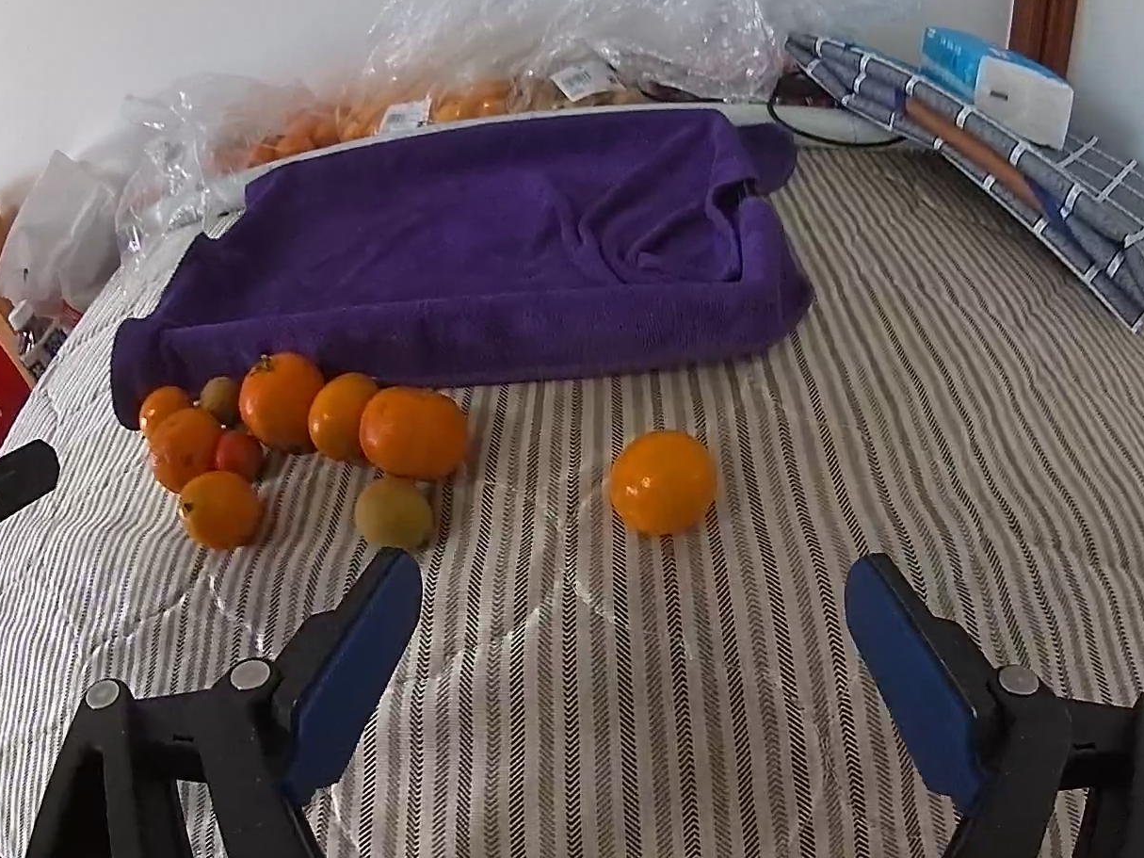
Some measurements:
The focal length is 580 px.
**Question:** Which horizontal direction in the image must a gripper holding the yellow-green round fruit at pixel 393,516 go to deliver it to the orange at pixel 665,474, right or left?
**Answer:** right

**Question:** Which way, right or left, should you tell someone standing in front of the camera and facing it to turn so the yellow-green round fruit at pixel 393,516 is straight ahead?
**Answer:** right

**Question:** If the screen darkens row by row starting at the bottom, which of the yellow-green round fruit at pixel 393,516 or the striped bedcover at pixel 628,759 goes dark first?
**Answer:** the striped bedcover

